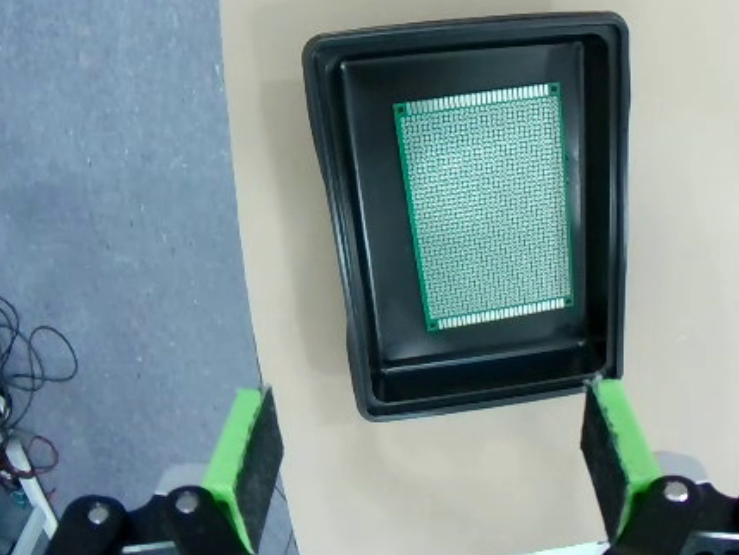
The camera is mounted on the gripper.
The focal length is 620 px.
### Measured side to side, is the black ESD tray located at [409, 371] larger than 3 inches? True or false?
True

